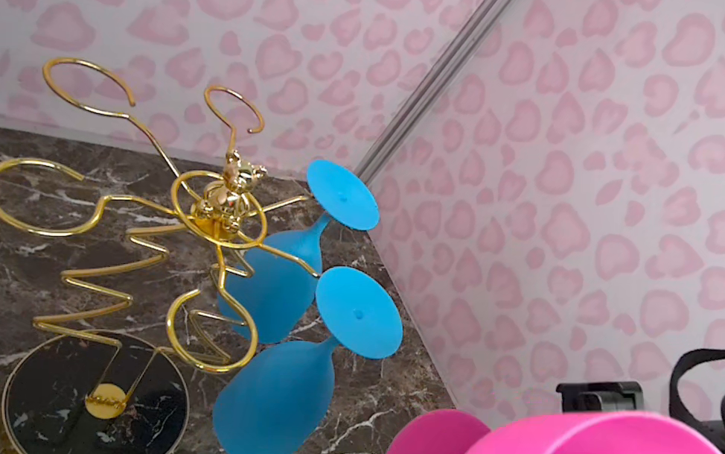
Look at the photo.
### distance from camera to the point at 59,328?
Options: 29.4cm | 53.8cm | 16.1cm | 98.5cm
53.8cm

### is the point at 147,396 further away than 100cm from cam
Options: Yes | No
No

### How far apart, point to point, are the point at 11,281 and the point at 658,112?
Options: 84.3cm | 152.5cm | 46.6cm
84.3cm

